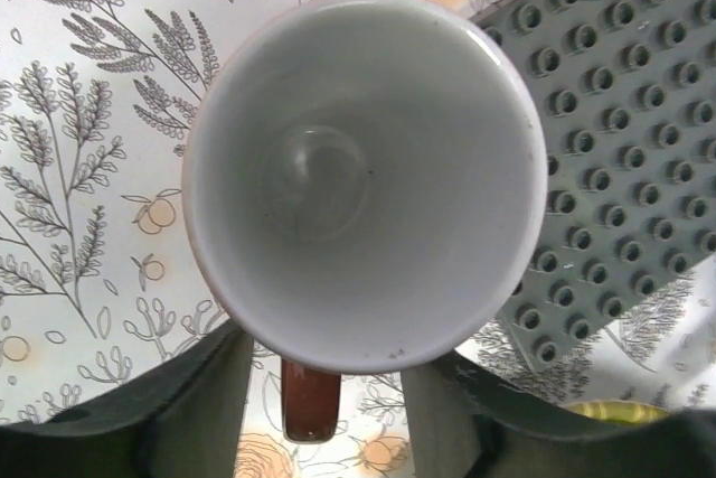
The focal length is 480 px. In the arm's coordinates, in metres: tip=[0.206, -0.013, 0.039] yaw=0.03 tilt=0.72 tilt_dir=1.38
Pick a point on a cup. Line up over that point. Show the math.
Cup: pixel (361, 177)
Spot straight below the gripper: (307, 303)
Gap right in the picture: about 0.011 m
Gap up in the picture: about 0.046 m
Picture right, in the arm's axes = (cos(yaw), sin(yaw)) = (cos(0.03), sin(0.03)) = (1.000, 0.030)
Picture up, in the arm's axes = (-sin(yaw), cos(yaw)) = (-0.030, 1.000)
Move = gap right * picture right + gap up * picture up = 0.011 * (1.000, 0.030) + 0.046 * (-0.030, 1.000) = (0.010, 0.046) m
Target = tip + move = (0.206, -0.013) + (0.010, 0.046) = (0.216, 0.033) m
Length of the move = sqrt(0.010^2 + 0.046^2) = 0.047 m
Lined up before the move (within 0.02 m)? 0.047 >= 0.02, so no
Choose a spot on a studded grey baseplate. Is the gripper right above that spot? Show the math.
Studded grey baseplate: pixel (647, 160)
Spot straight below the gripper: (307, 303)
Gap right in the picture: about 0.129 m
Gap up in the picture: about 0.053 m
Picture right, in the arm's axes = (cos(yaw), sin(yaw)) = (cos(0.03), sin(0.03)) = (1.000, 0.030)
Picture up, in the arm's axes = (-sin(yaw), cos(yaw)) = (-0.030, 1.000)
Move = gap right * picture right + gap up * picture up = 0.129 * (1.000, 0.030) + 0.053 * (-0.030, 1.000) = (0.127, 0.057) m
Target = tip + move = (0.206, -0.013) + (0.127, 0.057) = (0.333, 0.044) m
Length of the move = sqrt(0.127^2 + 0.057^2) = 0.139 m
Lined up (within 0.02 m)? 0.139 >= 0.02, so no
